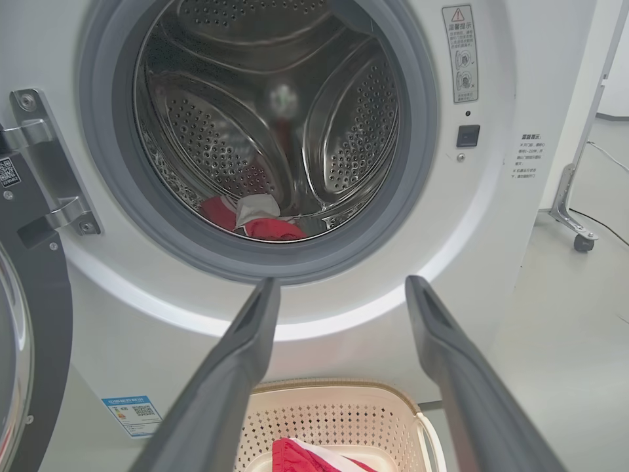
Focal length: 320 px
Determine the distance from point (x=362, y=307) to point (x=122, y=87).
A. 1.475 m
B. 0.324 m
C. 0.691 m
B
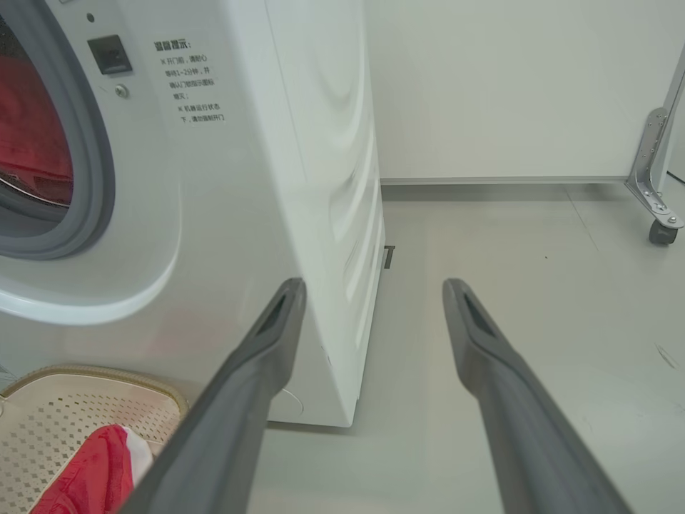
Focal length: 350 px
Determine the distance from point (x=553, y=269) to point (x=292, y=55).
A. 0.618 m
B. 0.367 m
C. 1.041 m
A
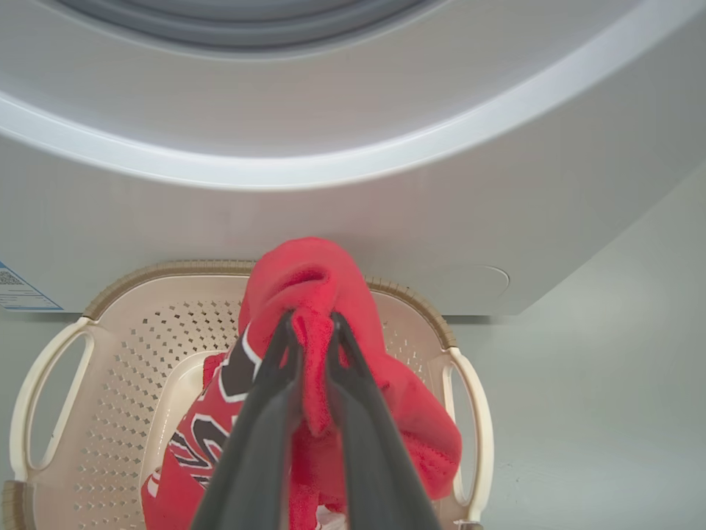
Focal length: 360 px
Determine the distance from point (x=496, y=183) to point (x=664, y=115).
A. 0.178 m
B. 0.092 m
B
